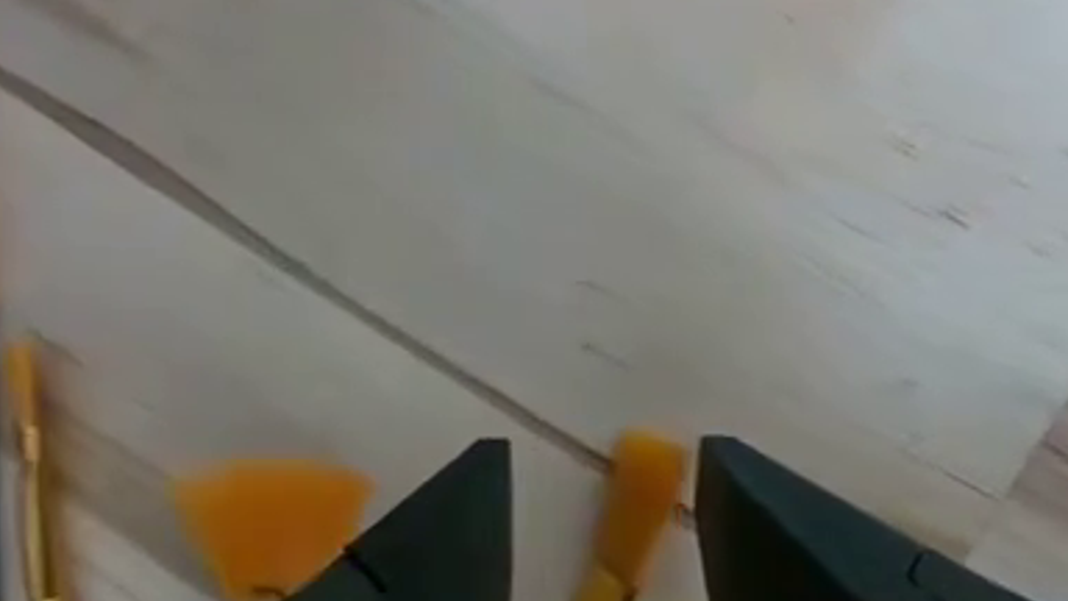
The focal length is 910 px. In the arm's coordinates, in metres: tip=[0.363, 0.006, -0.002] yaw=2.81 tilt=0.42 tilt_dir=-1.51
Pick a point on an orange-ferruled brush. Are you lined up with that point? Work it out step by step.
Orange-ferruled brush: pixel (273, 513)
Spot straight below the gripper: (629, 473)
Offset right in the image: about -0.049 m
Offset up in the image: about -0.006 m
Image right, in the arm's axes = (cos(yaw), sin(yaw)) = (cos(2.81), sin(2.81)) = (-0.946, 0.326)
Image up, in the arm's axes = (-sin(yaw), cos(yaw)) = (-0.326, -0.946)
Move = offset right * image right + offset up * image up = -0.049 * (-0.946, 0.326) + (-0.006) * (-0.326, -0.946) = (0.048, -0.010) m
Goal = tip + move = (0.363, 0.006) + (0.048, -0.010) = (0.411, -0.004) m
Distance to move = sqrt(0.048^2 + (-0.010)^2) = 0.049 m
Lined up (within 0.02 m)? 0.049 >= 0.02, so no
